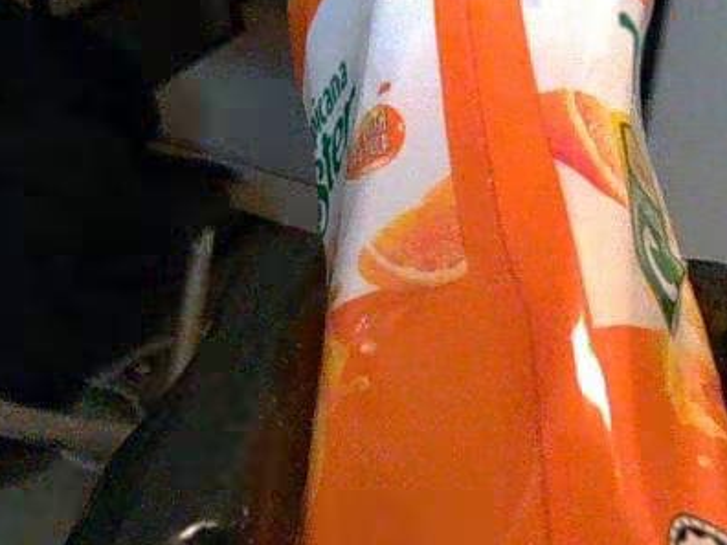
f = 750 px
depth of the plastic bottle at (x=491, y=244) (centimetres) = 7.0
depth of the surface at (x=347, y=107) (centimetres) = 9.1
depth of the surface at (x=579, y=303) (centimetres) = 6.6
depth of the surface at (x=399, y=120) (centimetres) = 7.9
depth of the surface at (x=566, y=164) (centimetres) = 7.3
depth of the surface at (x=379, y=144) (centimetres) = 8.0
